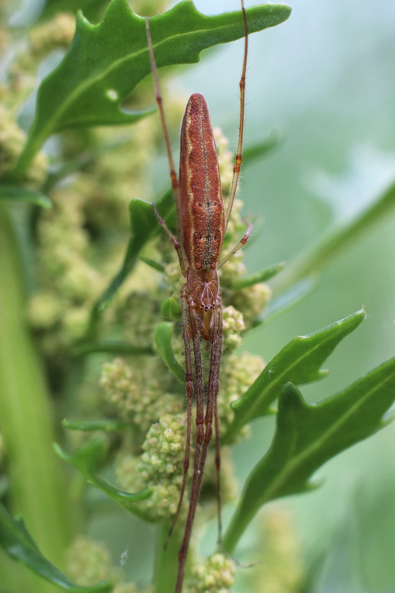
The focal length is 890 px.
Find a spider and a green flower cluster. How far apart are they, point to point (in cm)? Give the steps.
Spider: pixel (199, 274), depth: about 5.1 cm
Green flower cluster: pixel (157, 466), depth: about 4.0 cm
Difference across the image: about 0.9 cm
Depth difference = 5.1 - 4.0 = 1.1 cm
Distance = sqrt(difference across the image^2 + depth difference^2) = sqrt(0.9^2 + 1.1^2) = 1.4 cm
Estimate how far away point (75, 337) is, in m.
0.049
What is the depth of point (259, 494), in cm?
4.3
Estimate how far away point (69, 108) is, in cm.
4.5
